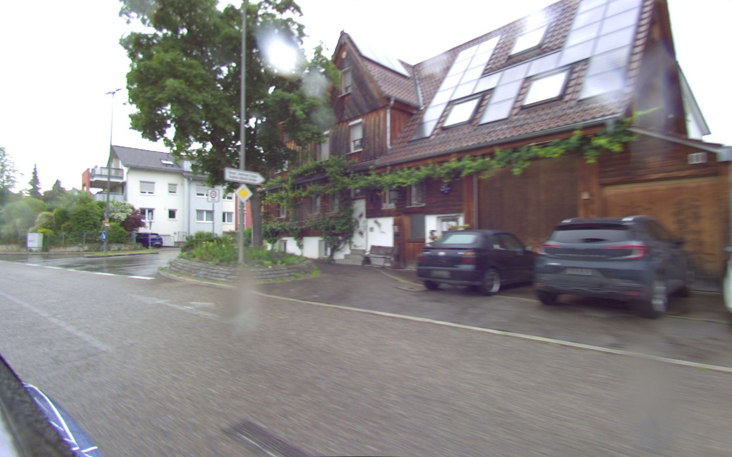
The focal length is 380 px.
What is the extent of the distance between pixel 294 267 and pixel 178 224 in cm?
3638

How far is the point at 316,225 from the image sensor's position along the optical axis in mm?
17565

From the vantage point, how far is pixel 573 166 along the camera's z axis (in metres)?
10.1

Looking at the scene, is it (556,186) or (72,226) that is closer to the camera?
(556,186)

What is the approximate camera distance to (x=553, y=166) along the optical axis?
10525 mm

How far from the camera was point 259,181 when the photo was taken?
1162 cm

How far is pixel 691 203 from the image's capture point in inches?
329

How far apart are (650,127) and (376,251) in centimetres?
942

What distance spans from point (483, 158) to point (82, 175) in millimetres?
47842

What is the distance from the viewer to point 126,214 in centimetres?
3418

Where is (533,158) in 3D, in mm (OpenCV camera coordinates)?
(4954, -1908, 10860)

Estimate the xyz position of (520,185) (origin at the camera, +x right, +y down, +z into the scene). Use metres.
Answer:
(4.73, -1.20, 11.20)

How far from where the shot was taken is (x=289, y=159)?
605 inches

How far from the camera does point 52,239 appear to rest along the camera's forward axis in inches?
1223

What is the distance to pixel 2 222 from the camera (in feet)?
117

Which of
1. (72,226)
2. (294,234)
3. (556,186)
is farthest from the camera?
(72,226)

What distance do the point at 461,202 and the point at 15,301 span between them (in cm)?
1199

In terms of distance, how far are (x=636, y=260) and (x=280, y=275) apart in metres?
7.98

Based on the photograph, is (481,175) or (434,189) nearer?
(481,175)

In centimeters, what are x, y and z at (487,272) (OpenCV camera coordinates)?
(261, 91, 781)

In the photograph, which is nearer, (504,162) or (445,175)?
(504,162)

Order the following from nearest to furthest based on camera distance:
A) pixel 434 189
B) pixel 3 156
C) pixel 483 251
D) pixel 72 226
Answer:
pixel 483 251, pixel 434 189, pixel 72 226, pixel 3 156

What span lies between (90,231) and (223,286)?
29.1 meters
